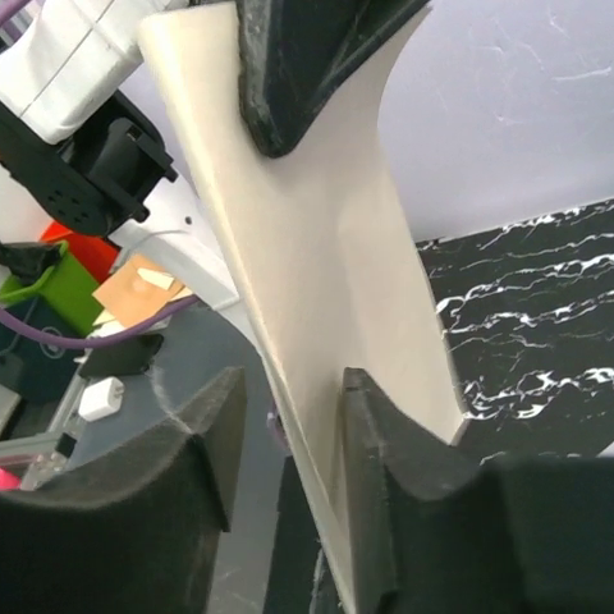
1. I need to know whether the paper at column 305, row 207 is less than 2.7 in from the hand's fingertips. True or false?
True.
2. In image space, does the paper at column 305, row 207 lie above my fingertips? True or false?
True.
